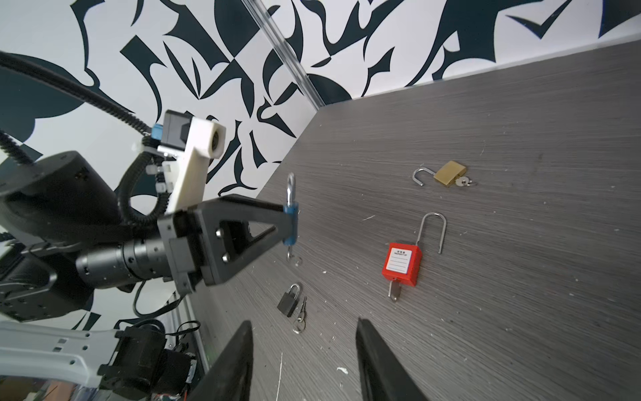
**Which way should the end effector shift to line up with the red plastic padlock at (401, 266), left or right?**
right

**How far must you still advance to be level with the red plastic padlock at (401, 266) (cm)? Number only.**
16.1

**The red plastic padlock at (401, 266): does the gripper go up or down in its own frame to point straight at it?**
down

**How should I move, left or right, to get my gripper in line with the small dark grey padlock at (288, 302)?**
left

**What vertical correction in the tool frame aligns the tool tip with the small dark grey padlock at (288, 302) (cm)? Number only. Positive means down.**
23.0

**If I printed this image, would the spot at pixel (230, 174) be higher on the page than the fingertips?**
Yes

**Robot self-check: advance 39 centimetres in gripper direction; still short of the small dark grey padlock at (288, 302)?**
No

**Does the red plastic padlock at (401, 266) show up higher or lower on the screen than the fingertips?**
Higher

